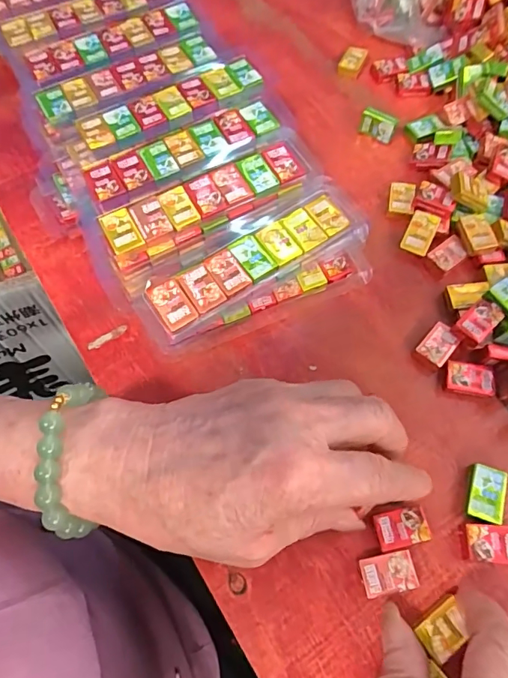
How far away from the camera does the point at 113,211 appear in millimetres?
251

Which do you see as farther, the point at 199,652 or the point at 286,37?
the point at 286,37

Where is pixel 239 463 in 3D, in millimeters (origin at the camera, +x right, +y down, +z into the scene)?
(-6, 47, 174)

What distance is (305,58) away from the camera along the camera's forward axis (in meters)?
0.37

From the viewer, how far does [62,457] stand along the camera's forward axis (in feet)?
0.61

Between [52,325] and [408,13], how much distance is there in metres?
0.40

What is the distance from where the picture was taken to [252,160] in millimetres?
268

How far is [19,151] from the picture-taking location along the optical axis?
0.33m

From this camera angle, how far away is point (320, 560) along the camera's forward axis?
221mm

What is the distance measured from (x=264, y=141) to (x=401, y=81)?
0.511 feet

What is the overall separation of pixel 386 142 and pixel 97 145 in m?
0.20

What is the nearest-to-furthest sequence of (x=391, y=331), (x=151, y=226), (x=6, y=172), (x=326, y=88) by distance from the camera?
(x=151, y=226) < (x=391, y=331) < (x=6, y=172) < (x=326, y=88)

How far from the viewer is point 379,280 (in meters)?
0.28

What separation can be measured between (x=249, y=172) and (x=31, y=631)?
25.7 centimetres

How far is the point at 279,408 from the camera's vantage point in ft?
0.61

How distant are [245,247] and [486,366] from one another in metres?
0.15

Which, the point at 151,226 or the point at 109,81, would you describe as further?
the point at 109,81

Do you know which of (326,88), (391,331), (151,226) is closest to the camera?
(151,226)

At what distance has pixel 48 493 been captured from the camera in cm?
17.8

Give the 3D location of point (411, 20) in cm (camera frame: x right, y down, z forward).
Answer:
(12.7, -25.7, 37.0)

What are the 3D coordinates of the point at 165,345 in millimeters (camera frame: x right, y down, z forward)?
(-51, 4, 266)

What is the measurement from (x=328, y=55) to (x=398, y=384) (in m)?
0.28
